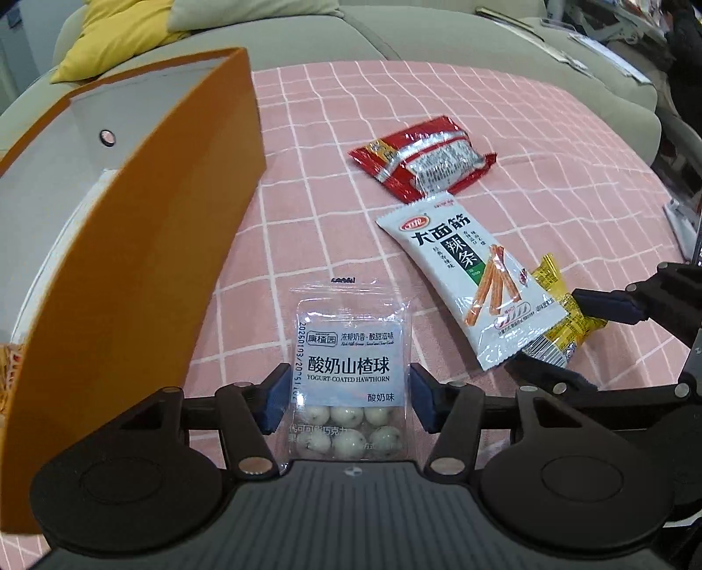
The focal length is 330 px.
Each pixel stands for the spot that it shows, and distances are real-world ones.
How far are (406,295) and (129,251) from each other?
0.160m

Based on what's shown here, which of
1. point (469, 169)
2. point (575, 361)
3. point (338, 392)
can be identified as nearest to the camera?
point (338, 392)

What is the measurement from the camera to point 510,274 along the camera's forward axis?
18.4 cm

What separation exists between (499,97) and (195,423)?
51.0 centimetres

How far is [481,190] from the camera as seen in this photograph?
26.2 cm

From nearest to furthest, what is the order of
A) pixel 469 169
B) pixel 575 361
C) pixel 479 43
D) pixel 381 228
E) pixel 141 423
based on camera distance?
pixel 141 423, pixel 575 361, pixel 381 228, pixel 469 169, pixel 479 43

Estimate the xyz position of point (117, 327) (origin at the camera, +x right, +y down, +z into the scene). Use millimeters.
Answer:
(-97, 14, 109)

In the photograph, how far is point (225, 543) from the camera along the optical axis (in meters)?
0.038

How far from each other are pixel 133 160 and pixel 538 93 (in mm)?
581

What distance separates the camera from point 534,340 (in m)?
0.163

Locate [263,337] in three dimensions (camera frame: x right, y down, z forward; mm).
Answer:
(-53, 26, 188)

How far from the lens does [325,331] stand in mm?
150

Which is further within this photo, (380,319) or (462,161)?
(462,161)

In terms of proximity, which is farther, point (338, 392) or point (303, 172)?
point (303, 172)

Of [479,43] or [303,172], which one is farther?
[479,43]

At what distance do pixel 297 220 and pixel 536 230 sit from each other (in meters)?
0.195

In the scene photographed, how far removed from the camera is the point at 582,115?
1.303 ft

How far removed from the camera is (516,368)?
0.161 m

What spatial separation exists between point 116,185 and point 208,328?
0.112 meters

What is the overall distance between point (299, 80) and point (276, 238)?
11.16 inches

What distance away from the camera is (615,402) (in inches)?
3.78

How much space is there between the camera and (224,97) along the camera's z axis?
165 mm

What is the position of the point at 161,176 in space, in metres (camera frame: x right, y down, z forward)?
(-0.089, -0.055, 0.126)
